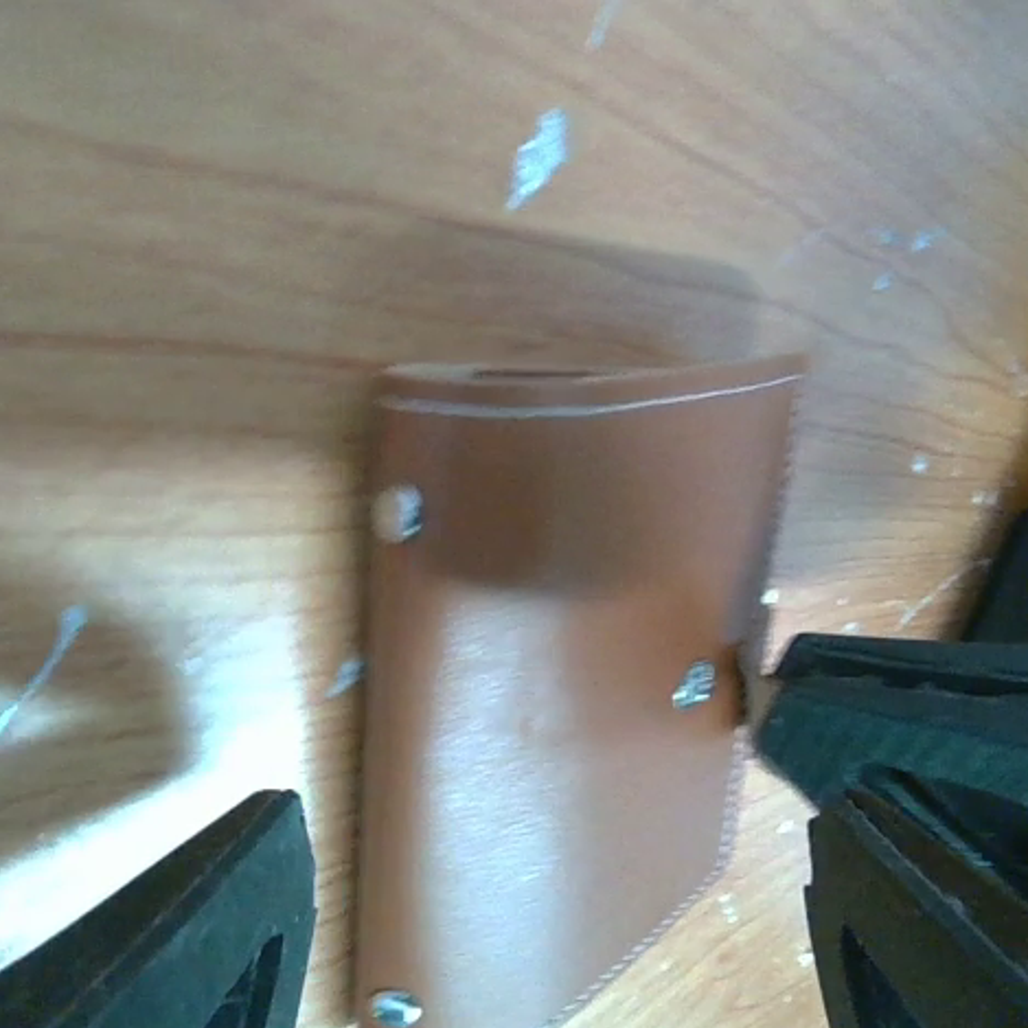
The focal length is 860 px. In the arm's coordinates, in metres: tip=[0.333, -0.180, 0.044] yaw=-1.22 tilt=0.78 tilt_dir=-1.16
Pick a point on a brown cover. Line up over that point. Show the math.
Brown cover: at (549, 816)
Going straight down, the gripper lands at: (453, 766)
Gap right in the image ≈ 0.013 m
Gap up in the image ≈ -0.014 m
Image right, in the arm's axes = (cos(yaw), sin(yaw)) = (cos(-1.22), sin(-1.22)) = (0.344, -0.939)
Image up, in the arm's axes = (-sin(yaw), cos(yaw)) = (0.939, 0.344)
Move = gap right * image right + gap up * image up = 0.013 * (0.344, -0.939) + (-0.014) * (0.939, 0.344) = (-0.009, -0.017) m
Target = tip + move = (0.333, -0.180) + (-0.009, -0.017) = (0.324, -0.197) m
Length of the move = sqrt((-0.009)^2 + (-0.017)^2) = 0.019 m
Lined up already (within 0.02 m)? 0.019 < 0.02, so yes
